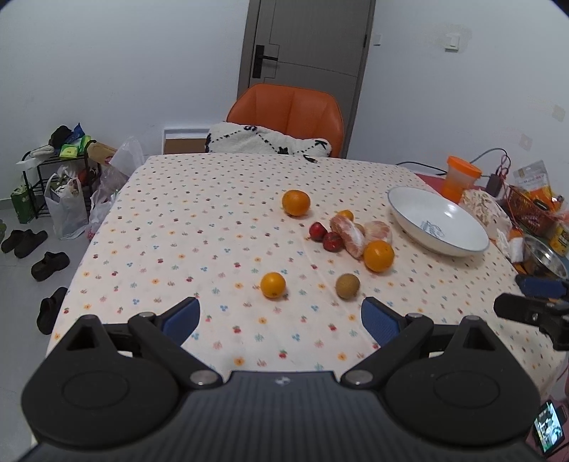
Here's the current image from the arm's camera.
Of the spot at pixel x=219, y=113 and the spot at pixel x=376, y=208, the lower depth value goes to the spot at pixel x=376, y=208.
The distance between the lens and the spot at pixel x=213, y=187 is 44.1 centimeters.
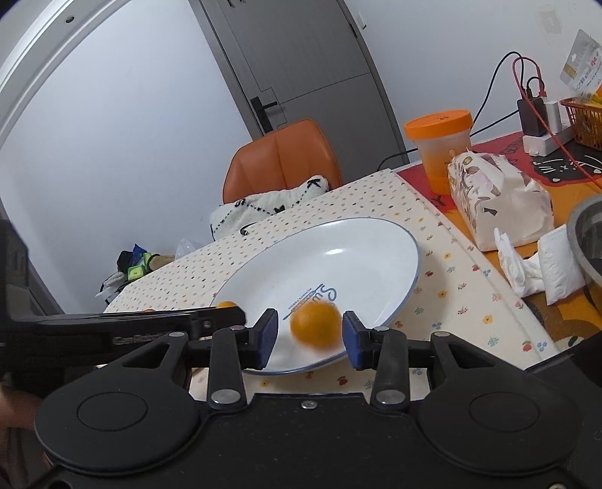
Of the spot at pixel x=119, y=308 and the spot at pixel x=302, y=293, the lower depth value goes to the spot at pixel x=302, y=293.
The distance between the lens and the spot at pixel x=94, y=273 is 191.6 centimeters.
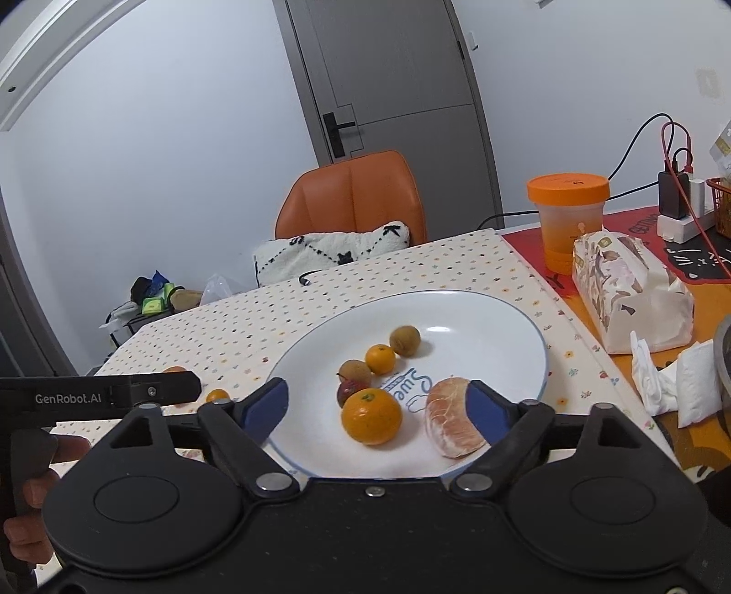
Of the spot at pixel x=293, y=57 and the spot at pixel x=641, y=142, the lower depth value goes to the spot at pixel x=641, y=142.
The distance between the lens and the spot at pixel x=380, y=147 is 158.0 centimeters.
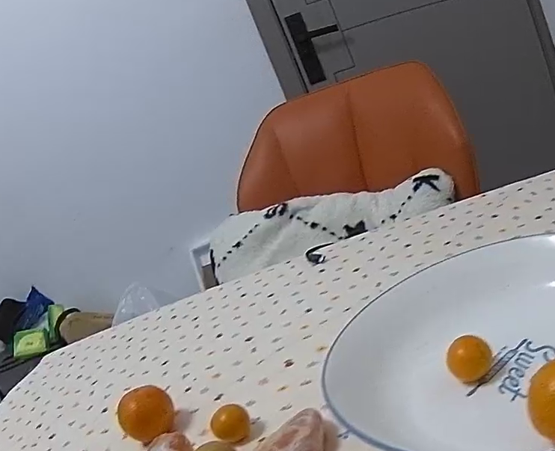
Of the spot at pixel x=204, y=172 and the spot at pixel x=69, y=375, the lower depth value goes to the spot at pixel x=69, y=375.
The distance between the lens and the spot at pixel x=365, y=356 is 30.7 centimeters.
